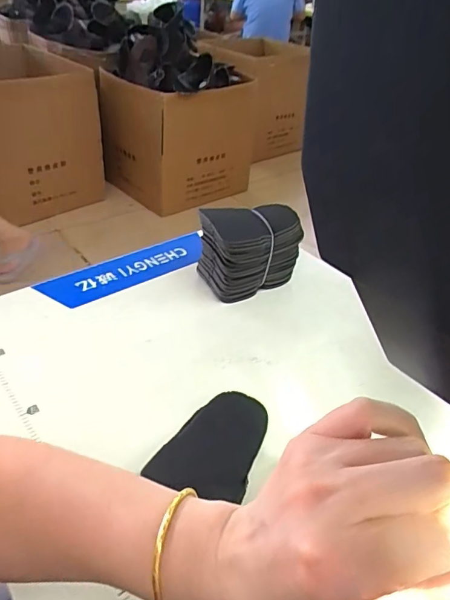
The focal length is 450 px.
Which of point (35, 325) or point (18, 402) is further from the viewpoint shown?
point (35, 325)

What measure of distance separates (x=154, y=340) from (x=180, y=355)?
40mm

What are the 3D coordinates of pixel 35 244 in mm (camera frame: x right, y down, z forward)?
(-715, -209, 1720)

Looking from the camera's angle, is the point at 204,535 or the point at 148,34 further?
the point at 148,34

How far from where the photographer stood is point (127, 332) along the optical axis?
547 millimetres

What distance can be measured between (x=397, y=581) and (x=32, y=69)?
2.098 metres

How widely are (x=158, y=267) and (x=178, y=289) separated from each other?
0.204 ft

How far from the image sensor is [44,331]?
0.547 m

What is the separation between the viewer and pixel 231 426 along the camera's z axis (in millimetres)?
439

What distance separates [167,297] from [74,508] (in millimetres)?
386

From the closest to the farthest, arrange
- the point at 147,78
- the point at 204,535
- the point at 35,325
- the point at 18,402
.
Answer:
the point at 204,535 → the point at 18,402 → the point at 35,325 → the point at 147,78

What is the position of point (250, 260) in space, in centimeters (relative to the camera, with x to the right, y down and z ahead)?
(3.3, -5.1, 58.4)

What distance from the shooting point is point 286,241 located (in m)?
0.608

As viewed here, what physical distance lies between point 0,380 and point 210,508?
0.348 meters

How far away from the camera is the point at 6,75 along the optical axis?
1.724 metres

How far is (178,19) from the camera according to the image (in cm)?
198.3

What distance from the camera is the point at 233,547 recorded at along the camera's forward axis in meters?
0.198

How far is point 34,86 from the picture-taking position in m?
1.736

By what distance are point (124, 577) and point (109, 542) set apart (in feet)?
0.058

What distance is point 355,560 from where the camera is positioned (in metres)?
0.153

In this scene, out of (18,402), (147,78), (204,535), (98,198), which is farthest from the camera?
(98,198)

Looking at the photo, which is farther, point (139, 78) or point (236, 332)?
point (139, 78)

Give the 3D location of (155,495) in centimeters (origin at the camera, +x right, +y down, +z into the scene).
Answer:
(-3.7, 10.3, 23.9)
